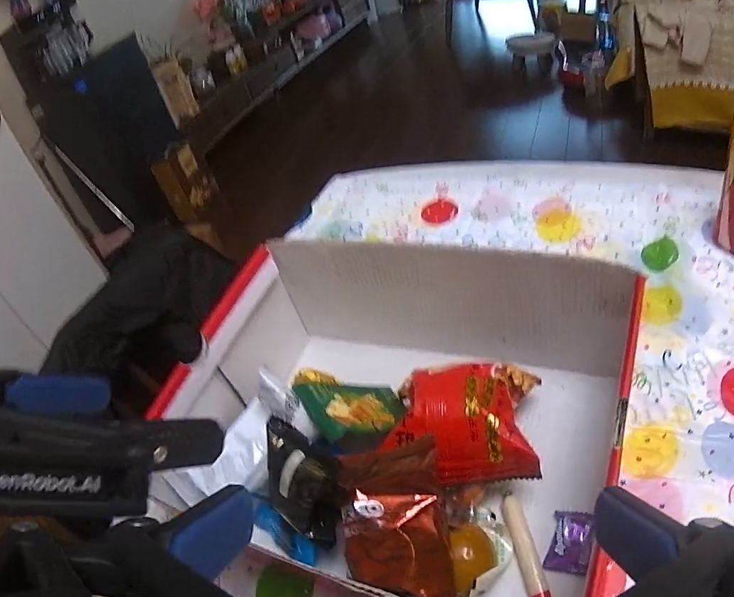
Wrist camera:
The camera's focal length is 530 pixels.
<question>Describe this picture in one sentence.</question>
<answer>A robot gripper is held over an open white box with red edges that has assorted wrapped snacks in it, on a table with a colourful spotted cover in a room with a dark floor.</answer>
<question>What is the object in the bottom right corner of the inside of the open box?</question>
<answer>A small purple wrapped packet</answer>
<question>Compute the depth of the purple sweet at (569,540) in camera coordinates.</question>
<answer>11.0 inches.</answer>
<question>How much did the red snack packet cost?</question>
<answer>I can't tell the price of the red packet from this photo.</answer>
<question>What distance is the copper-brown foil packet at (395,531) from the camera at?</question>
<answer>9.9 inches.</answer>
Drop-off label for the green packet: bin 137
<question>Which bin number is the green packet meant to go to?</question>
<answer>Bin 137</answer>
